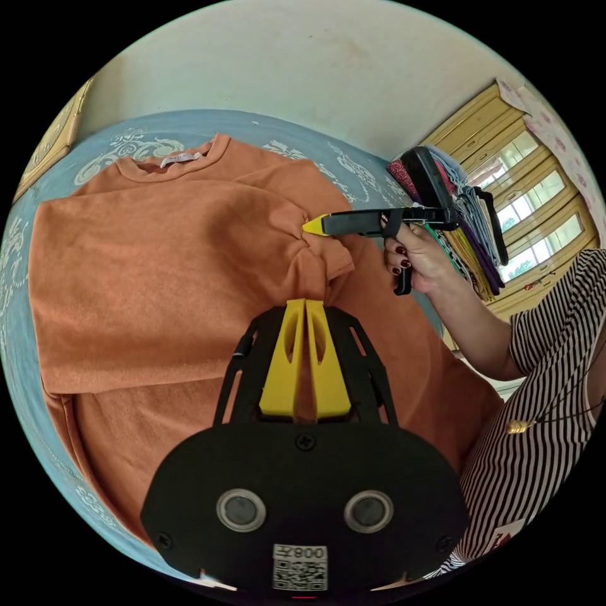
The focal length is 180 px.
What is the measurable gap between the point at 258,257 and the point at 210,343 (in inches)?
4.43

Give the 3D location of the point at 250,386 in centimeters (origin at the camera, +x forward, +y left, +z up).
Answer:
(6.9, 2.4, -3.3)

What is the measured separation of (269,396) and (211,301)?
0.399 feet

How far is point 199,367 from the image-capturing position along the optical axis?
0.14 meters

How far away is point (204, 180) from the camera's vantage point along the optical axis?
221 millimetres

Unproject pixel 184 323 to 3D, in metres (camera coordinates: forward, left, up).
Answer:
(0.143, 0.114, -0.014)

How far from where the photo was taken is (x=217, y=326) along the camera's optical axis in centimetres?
15.1

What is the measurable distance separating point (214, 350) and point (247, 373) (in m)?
0.09

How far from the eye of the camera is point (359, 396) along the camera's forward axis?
6.6 cm

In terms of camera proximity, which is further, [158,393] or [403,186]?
[403,186]

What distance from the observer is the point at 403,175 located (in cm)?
90.6

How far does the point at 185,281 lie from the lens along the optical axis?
0.15 meters

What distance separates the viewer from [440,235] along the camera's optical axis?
46.3cm

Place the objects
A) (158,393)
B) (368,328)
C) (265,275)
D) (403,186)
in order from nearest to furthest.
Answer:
(158,393) < (265,275) < (368,328) < (403,186)

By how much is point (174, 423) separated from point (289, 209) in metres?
0.30

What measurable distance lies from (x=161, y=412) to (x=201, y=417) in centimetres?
3.9

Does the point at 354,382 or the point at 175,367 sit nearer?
the point at 354,382

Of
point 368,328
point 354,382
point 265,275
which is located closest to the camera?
point 354,382

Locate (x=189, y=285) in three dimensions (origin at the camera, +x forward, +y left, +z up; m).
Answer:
(0.150, 0.113, 0.022)

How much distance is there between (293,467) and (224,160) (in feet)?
1.40

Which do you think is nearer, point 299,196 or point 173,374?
point 173,374

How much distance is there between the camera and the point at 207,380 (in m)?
0.14

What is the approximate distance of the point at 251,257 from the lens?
19.8cm
